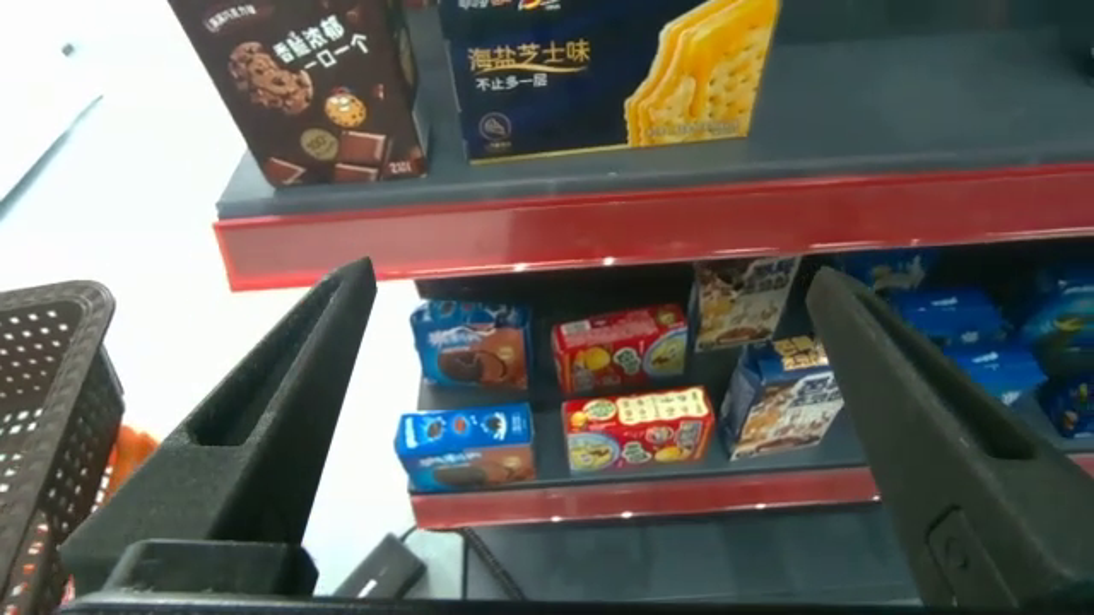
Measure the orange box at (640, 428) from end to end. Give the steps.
Real size ≈ 13.9 cm
Opposite edges: (568, 437), (713, 421)
Size in pixels = √((713 - 568)² + (437 - 421)²) = 146 px
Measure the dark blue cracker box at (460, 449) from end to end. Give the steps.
Real size ≈ 12.5 cm
Opposite edges: (397, 455), (530, 443)
Size in pixels = √((530 - 397)² + (455 - 443)²) = 134 px
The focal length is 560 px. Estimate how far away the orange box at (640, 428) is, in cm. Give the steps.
Depth = focal length × real size / size in pixels = 560 × 13.9 / 146 = 53.3 cm
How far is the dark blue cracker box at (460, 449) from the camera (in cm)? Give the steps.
Depth = focal length × real size / size in pixels = 560 × 12.5 / 134 = 52.2 cm
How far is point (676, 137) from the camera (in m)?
0.296
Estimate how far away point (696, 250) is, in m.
0.294
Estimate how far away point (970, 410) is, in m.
0.086
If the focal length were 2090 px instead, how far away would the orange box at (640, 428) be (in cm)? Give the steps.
Depth = focal length × real size / size in pixels = 2090 × 13.9 / 146 = 199.0 cm
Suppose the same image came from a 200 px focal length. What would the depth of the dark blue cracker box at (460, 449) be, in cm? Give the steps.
Depth = focal length × real size / size in pixels = 200 × 12.5 / 134 = 18.7 cm
